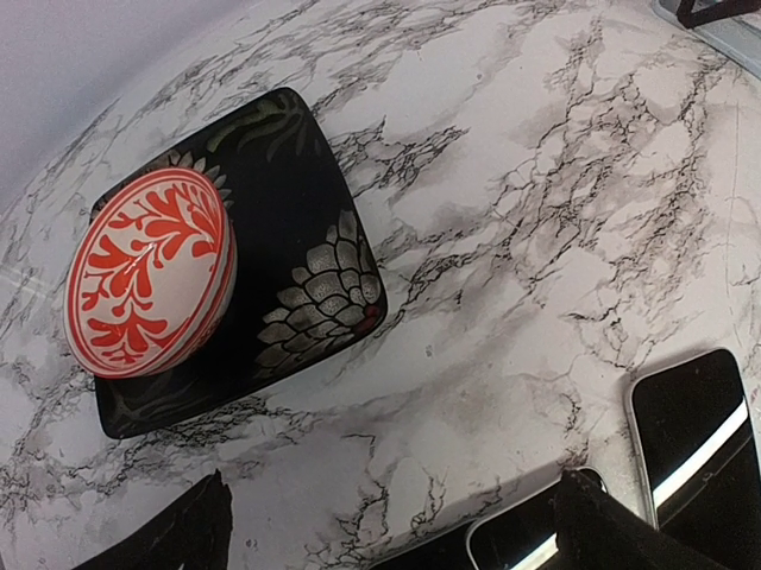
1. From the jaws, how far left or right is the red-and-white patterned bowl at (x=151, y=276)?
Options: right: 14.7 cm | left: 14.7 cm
left: 14.7 cm
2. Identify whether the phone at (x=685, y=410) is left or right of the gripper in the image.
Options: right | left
right
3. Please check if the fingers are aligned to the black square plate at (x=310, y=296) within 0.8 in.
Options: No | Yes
No
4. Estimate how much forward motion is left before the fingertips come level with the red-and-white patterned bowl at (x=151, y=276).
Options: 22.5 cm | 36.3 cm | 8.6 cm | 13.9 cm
13.9 cm
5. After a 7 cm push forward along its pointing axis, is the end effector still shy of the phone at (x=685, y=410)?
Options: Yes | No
No
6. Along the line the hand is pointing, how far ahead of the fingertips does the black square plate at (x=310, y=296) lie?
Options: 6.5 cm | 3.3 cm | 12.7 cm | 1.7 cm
12.7 cm
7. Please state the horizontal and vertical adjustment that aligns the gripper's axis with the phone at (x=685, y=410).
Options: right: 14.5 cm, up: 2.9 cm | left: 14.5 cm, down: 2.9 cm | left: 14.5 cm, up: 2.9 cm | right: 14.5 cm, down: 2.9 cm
right: 14.5 cm, down: 2.9 cm
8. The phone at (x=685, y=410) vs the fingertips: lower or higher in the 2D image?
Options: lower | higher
higher
